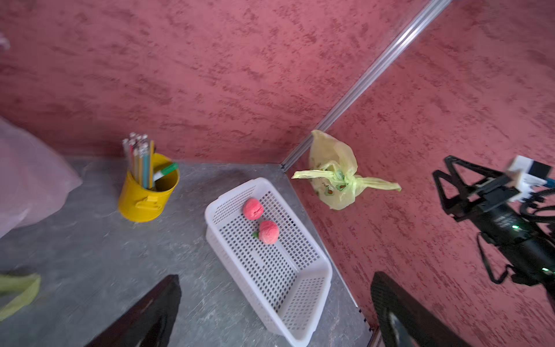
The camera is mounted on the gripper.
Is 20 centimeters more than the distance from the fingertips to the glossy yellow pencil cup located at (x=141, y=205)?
no

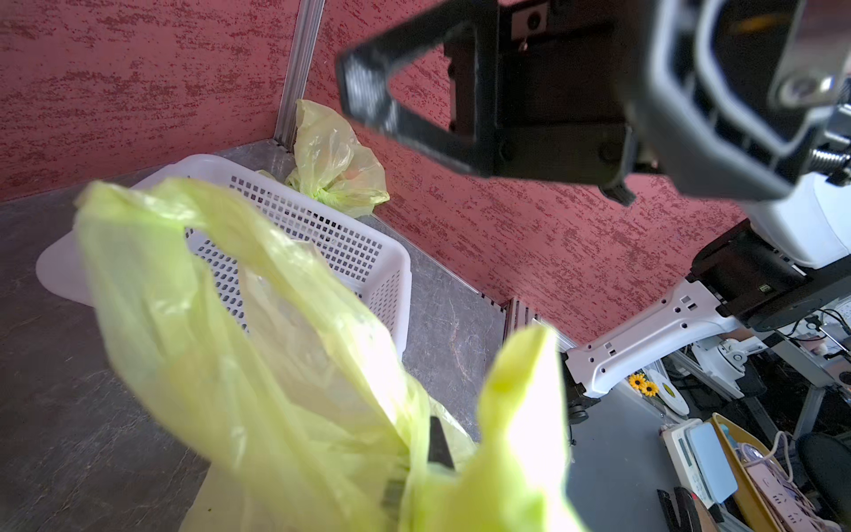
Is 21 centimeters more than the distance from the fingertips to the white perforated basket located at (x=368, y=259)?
no

